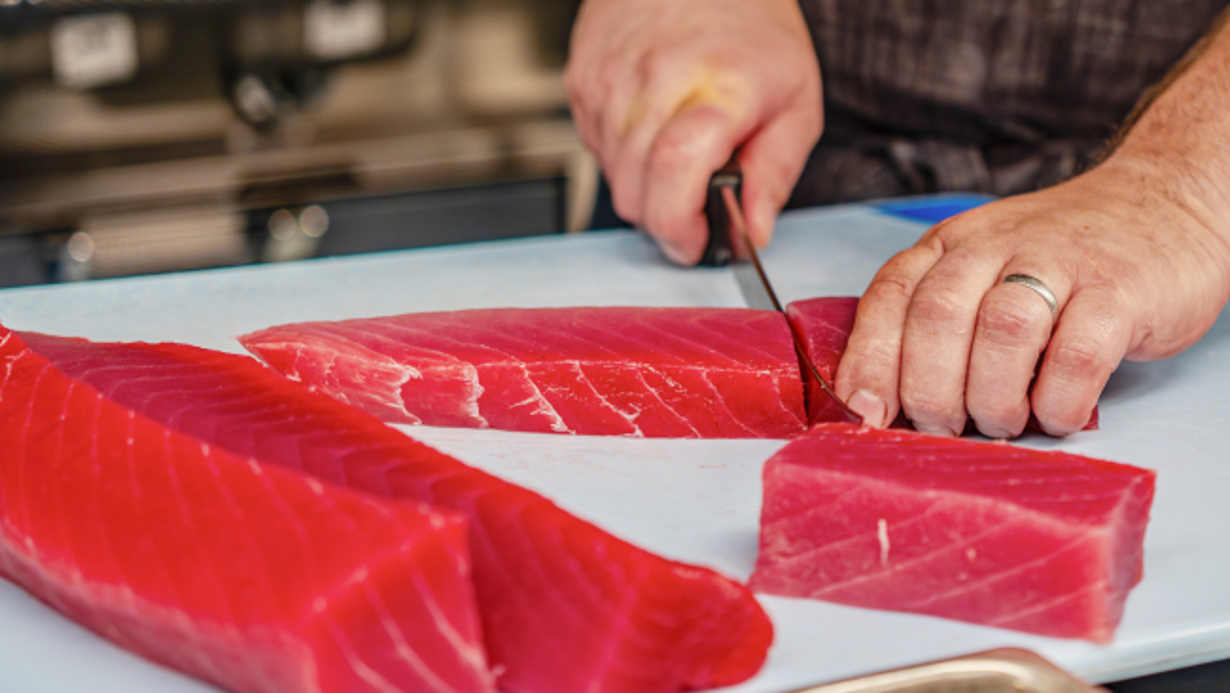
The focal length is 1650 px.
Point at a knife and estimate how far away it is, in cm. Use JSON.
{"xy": [754, 273], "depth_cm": 65.9}
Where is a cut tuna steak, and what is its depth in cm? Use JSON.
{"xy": [555, 370], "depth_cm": 56.5}
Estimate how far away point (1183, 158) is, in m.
0.598
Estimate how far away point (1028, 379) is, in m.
0.535
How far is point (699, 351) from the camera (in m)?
0.573
